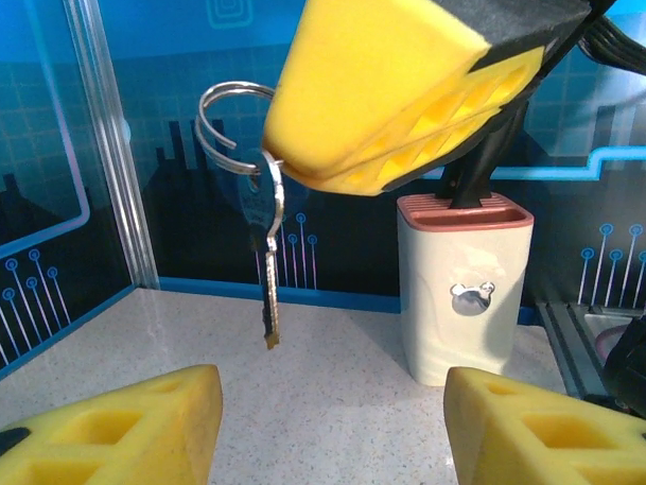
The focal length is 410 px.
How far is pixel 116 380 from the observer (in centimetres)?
53.7

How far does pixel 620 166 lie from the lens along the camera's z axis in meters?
0.544

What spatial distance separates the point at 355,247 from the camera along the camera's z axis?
70.6 cm

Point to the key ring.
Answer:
[227,127]

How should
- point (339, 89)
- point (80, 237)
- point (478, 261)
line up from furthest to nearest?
point (80, 237), point (478, 261), point (339, 89)

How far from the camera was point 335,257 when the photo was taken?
0.724 m

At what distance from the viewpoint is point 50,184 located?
658mm

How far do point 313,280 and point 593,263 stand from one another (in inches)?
17.51

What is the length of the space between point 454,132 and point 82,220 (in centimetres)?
76.7

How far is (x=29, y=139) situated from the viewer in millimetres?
622

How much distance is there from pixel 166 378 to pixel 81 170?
0.751 meters

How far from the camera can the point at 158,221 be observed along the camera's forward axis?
31.83 inches

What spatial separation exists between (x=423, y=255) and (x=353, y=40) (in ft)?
1.226

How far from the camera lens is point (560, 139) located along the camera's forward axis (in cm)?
55.2

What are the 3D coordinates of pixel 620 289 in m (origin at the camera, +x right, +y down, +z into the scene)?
(0.439, 0.069, 0.601)

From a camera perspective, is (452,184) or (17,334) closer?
(452,184)

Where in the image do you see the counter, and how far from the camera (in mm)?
(336, 356), 556 mm

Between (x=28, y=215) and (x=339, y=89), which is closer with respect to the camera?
(x=339, y=89)

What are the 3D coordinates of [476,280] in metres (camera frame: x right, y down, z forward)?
(0.161, 0.040, 0.431)
